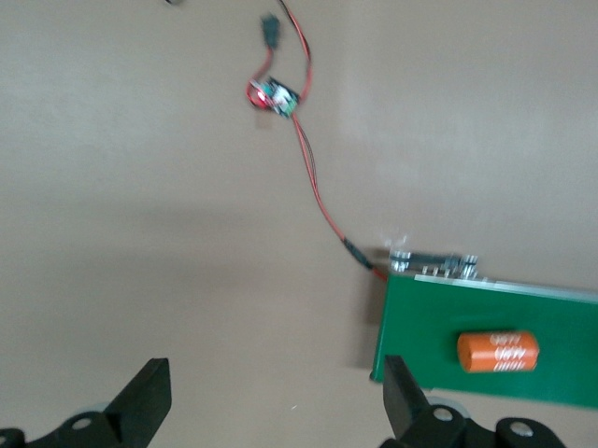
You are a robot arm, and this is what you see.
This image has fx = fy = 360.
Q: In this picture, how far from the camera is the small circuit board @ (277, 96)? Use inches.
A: About 19.0 inches.
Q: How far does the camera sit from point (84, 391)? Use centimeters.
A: About 56.9 centimeters.
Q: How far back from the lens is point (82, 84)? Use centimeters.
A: About 49.8 centimeters.
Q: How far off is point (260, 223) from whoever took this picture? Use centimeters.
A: About 52.1 centimeters.
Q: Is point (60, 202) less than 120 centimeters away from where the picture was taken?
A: Yes.
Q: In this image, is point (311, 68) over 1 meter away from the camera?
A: No.
